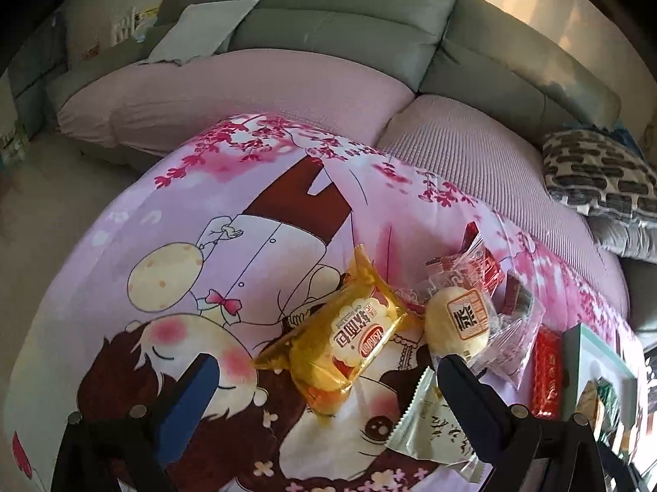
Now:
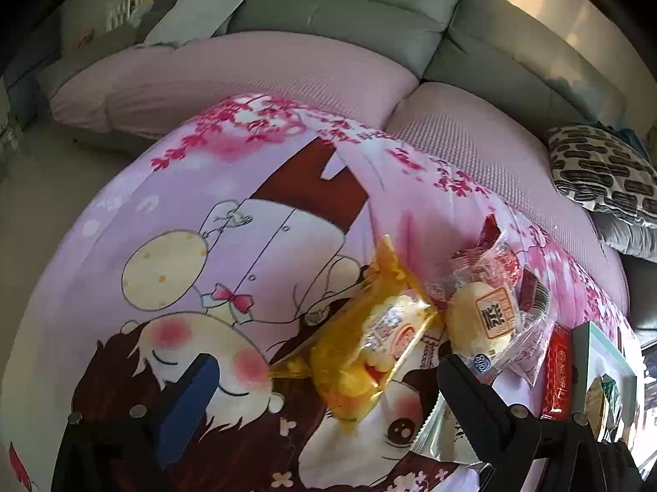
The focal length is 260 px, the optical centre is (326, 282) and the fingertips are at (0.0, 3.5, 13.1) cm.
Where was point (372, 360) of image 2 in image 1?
[340, 355]
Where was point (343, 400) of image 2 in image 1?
[318, 394]
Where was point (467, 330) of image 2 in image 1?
[441, 332]
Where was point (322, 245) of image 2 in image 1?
[305, 255]
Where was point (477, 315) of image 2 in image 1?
[449, 317]
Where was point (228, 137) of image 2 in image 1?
[224, 157]
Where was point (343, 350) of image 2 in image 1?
[313, 346]
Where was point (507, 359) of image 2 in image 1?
[486, 360]
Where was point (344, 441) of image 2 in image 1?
[321, 434]
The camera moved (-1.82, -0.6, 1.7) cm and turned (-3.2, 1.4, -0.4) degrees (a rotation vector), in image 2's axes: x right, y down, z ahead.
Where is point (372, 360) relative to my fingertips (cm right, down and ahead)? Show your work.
Same point in image 1: (340, 355)
Lens distortion: small
Corrected for the turn = (340, 355) rotated by (3.2, -1.4, 0.4) degrees = (333, 340)
Shift in x = 333 - 372 = -39 px
Pixels from centre = 333 - 326 = 7 px
Depth = (focal length · move right - pixels from centre · move ahead) / shift = (260 · (-1.82) - 7 · 1.7) / (-39) = (-473.2 - 11.9) / (-39) = -485.1 / (-39) = 12.4 cm
Right of the camera ≈ 2.3 cm
Down from the camera ≈ 3.9 cm
From the fingertips = (right, down, depth) - fingertips = (2.3, 3.9, 12.4) - (0.0, 3.5, 13.1) = (2.3, 0.4, -0.7) cm
Between the fingers? maybe
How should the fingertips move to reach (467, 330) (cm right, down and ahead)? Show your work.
Same point in image 1: (441, 332)
Lens distortion: too large to triangulate
Estimated depth ≈ 15.0 cm
Right of the camera ≈ 9.3 cm
Down from the camera ≈ 3.1 cm
From the fingertips = (right, down, depth) - fingertips = (9.3, 3.1, 15.0) - (0.0, 3.5, 13.1) = (9.3, -0.4, 1.9) cm
Between the fingers? no
